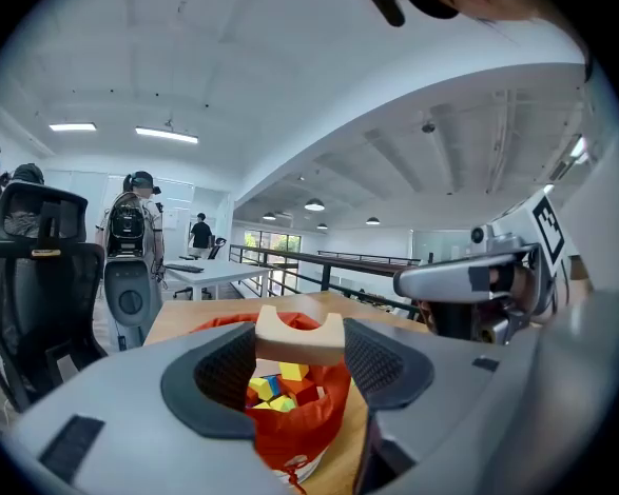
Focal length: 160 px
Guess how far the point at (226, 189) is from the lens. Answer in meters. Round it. Close to 3.6 m.
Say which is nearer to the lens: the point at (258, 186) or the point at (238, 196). The point at (258, 186), it seems.
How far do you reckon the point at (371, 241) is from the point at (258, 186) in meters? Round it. About 4.5 m apart.
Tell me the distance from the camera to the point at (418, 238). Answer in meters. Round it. Its depth is about 4.8 m.
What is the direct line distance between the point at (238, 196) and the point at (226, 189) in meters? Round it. They're about 0.4 m apart.
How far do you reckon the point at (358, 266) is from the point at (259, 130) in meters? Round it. Roughly 3.5 m in a straight line.
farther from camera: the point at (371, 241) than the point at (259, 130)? Yes.
